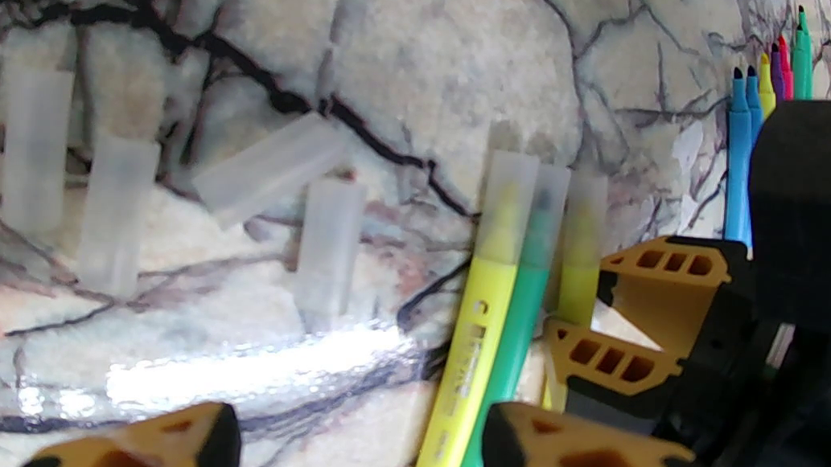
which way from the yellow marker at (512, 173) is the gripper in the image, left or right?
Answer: left
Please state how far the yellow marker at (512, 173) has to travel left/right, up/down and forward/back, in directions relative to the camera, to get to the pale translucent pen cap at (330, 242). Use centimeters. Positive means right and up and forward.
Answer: (-5.6, -1.9, -1.6)
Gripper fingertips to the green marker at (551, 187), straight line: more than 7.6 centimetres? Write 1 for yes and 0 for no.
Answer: 1
